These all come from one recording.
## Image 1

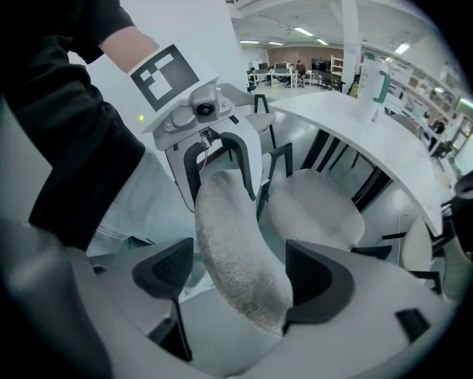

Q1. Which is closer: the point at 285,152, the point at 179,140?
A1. The point at 179,140

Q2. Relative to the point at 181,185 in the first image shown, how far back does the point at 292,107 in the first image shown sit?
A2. About 251mm

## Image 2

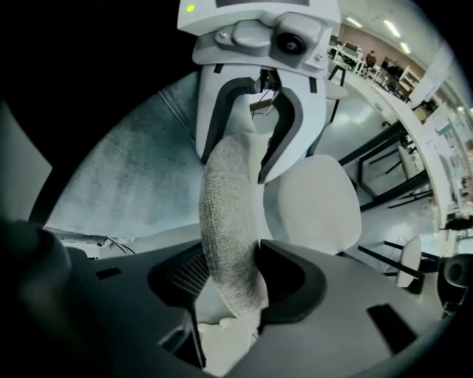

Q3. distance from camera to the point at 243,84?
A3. About 64mm

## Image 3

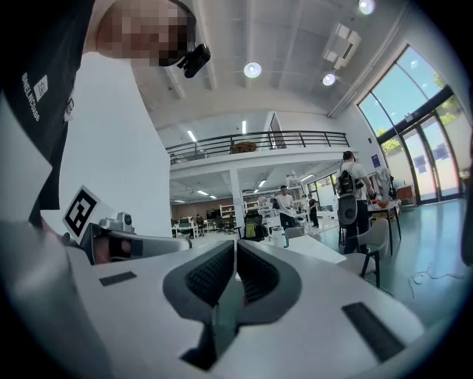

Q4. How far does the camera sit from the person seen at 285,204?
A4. About 3073mm

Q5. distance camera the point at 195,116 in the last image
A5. About 4069mm

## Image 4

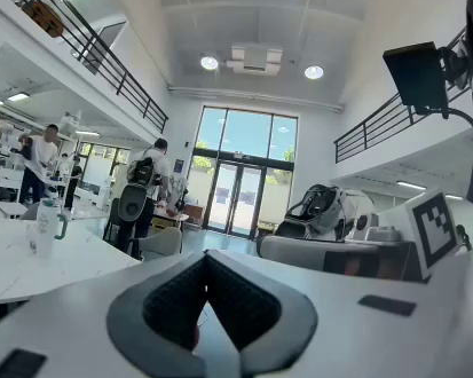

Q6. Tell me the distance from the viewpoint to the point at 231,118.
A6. About 5669mm

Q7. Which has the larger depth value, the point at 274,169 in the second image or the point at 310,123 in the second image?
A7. The point at 274,169 in the second image

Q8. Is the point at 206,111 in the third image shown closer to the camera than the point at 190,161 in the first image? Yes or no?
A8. No

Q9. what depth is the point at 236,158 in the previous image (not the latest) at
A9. About 3346mm

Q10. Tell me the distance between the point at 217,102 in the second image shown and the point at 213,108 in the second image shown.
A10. About 5mm

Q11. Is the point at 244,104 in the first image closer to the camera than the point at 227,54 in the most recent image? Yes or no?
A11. Yes

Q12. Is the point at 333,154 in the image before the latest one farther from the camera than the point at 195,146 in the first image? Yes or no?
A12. Yes

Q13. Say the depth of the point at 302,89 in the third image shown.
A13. About 3422mm

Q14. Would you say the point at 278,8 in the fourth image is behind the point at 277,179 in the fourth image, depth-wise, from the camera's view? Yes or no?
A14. No

